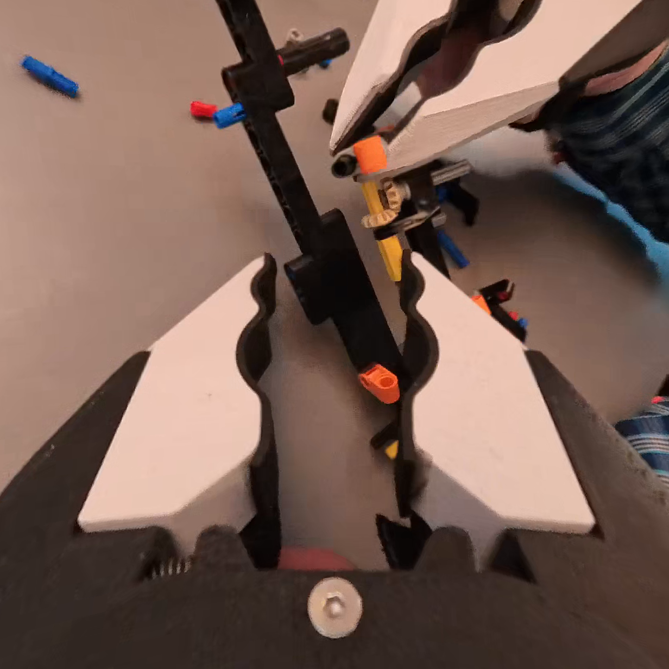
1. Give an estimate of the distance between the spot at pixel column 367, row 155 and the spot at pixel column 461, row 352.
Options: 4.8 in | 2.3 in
2.3 in
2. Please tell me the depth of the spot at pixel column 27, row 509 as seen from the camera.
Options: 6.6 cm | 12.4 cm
6.6 cm
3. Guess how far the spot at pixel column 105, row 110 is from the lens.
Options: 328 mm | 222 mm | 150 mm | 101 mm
150 mm
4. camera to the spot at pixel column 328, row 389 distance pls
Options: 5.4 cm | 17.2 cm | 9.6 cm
17.2 cm
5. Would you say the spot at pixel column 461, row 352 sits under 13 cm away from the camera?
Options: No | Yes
Yes
